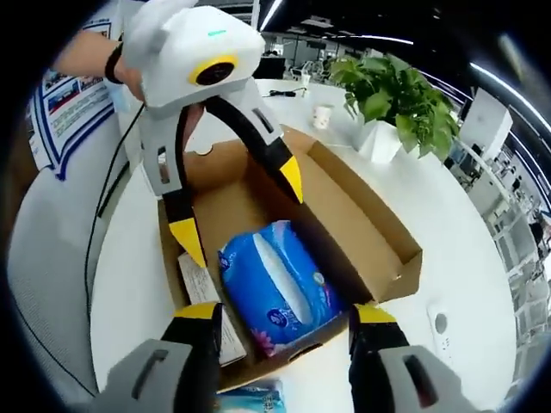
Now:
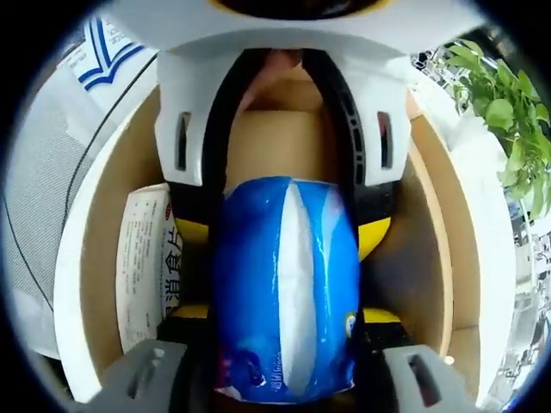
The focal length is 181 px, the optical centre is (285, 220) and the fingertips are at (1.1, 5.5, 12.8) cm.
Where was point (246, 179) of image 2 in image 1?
[227, 240]
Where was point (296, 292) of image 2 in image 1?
[281, 277]
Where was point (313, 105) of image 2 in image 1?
[242, 175]
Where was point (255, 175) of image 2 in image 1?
[230, 236]
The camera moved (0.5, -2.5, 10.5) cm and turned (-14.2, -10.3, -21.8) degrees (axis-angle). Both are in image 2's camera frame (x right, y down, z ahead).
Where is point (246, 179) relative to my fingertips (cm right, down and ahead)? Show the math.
Match in image 1: (227, 240)
Lens distortion: too large to triangulate
Depth: about 15.2 cm
Right of the camera: about -3.3 cm
Down from the camera: about -3.6 cm
From the fingertips = (right, down, depth) - fingertips = (-3.3, -3.6, 15.2) - (1.1, 5.5, 12.8) = (-4.4, -9.1, 2.4) cm
Between the fingers? no
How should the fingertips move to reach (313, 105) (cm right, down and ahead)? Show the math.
Match in image 1: (242, 175)
Lens distortion: too large to triangulate
Depth: about 18.2 cm
Right of the camera: about 3.4 cm
Down from the camera: about -13.8 cm
From the fingertips = (right, down, depth) - fingertips = (3.4, -13.8, 18.2) - (1.1, 5.5, 12.8) = (2.3, -19.3, 5.4) cm
Between the fingers? no
